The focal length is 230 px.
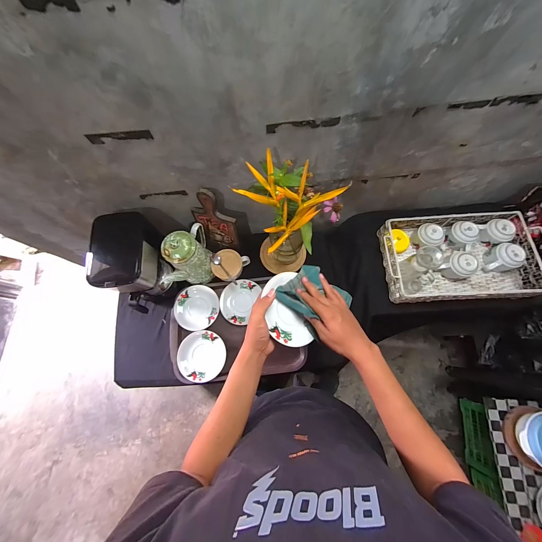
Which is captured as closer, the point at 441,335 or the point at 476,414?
the point at 476,414

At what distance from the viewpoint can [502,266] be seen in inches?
26.38

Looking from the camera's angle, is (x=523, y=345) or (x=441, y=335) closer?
(x=523, y=345)

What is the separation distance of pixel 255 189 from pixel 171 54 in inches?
9.79

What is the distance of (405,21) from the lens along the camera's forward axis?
31.7cm

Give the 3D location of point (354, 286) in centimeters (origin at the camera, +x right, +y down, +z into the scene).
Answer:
(27.9, 5.0, 77.2)

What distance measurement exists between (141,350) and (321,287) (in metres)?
0.61

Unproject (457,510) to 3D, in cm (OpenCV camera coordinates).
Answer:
(21.0, 27.0, 26.1)

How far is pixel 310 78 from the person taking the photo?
0.37 metres

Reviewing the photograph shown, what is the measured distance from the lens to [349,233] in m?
0.81

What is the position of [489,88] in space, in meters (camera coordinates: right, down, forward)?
(0.394, -0.329, 0.417)

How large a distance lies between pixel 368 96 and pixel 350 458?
0.56 m

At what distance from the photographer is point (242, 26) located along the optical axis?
30.0 centimetres

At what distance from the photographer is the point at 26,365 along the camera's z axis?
51.86 inches

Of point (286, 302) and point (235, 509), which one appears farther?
point (286, 302)

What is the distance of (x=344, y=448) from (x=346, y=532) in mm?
118

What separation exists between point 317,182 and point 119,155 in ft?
1.50

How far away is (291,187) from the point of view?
0.52m

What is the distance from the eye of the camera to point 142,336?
2.445 ft

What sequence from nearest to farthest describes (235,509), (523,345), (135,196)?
(235,509), (135,196), (523,345)

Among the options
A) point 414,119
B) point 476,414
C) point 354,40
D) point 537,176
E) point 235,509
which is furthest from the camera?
point 476,414

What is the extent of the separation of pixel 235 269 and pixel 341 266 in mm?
374

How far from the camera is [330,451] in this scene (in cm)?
30.2
